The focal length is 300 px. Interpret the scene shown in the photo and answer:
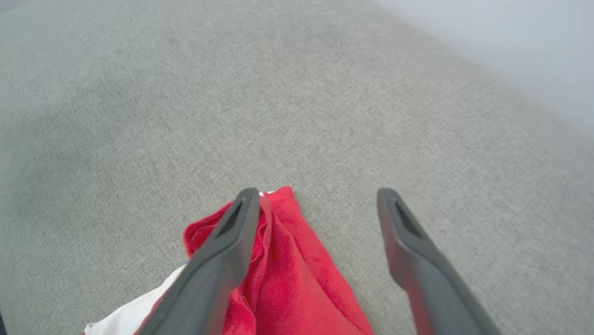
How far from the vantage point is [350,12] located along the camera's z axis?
0.391 meters

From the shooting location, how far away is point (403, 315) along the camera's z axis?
0.187 m

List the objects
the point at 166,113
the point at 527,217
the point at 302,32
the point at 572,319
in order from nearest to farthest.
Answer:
the point at 572,319
the point at 527,217
the point at 166,113
the point at 302,32

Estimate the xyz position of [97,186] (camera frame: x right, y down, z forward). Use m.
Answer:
(-0.172, 0.016, 0.262)

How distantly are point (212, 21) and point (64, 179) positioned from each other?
237 mm

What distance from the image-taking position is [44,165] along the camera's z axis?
283 millimetres

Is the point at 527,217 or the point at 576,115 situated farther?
the point at 576,115

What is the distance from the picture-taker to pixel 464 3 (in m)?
0.428

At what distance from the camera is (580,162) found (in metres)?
0.257

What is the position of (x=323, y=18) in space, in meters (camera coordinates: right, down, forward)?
(0.033, -0.185, 0.378)

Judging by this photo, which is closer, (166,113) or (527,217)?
(527,217)

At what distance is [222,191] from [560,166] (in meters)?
0.298

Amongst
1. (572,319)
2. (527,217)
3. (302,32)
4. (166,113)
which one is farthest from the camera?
(302,32)

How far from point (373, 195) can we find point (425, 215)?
1.66 inches

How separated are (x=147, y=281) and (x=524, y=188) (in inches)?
11.99

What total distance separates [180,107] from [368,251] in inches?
8.61

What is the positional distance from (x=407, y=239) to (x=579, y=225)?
0.781 feet

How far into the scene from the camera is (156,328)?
60 mm

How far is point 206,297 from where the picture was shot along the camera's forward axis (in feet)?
0.224

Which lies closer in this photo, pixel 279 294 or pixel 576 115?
pixel 279 294

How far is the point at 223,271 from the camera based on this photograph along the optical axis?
7.7 cm

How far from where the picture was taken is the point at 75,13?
1.340 feet

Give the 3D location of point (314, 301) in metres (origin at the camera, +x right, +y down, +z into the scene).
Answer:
(0.010, 0.080, 0.174)
